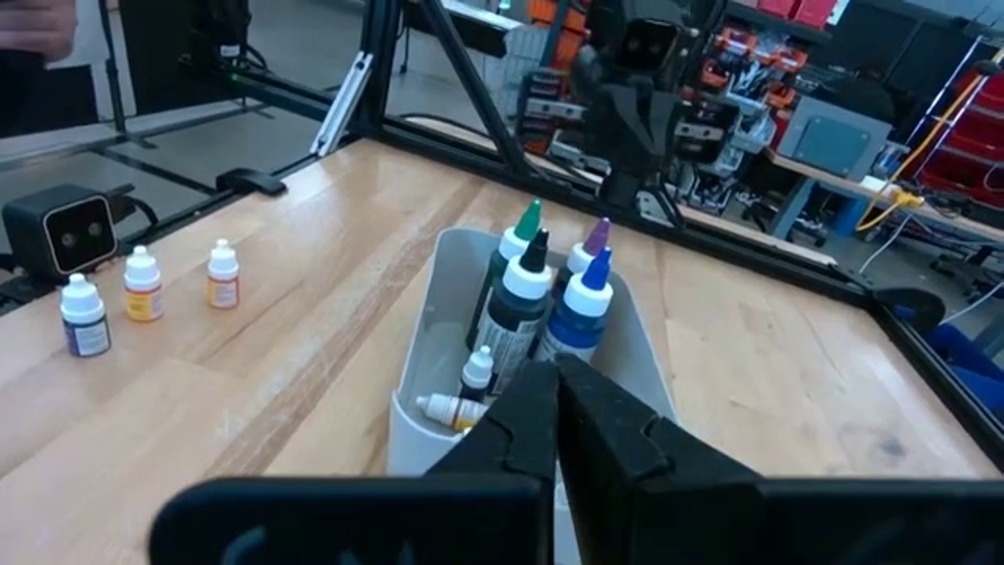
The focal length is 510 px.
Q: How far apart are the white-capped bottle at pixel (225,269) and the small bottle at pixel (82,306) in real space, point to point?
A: approx. 3.1 inches
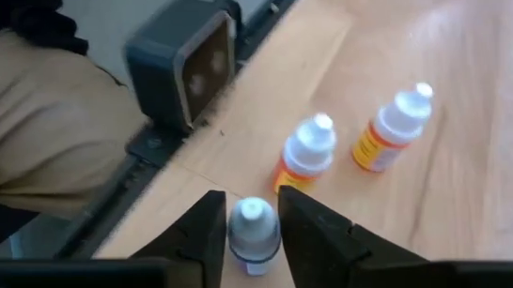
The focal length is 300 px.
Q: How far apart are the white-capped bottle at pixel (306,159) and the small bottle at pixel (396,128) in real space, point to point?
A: approx. 1.7 inches
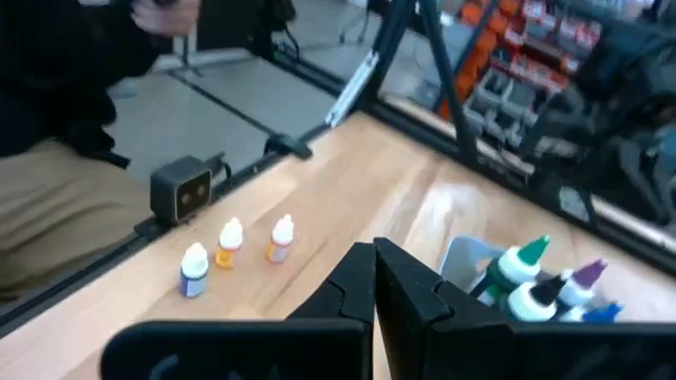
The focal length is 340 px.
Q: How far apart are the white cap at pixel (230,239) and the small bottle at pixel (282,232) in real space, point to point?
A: approx. 1.7 inches
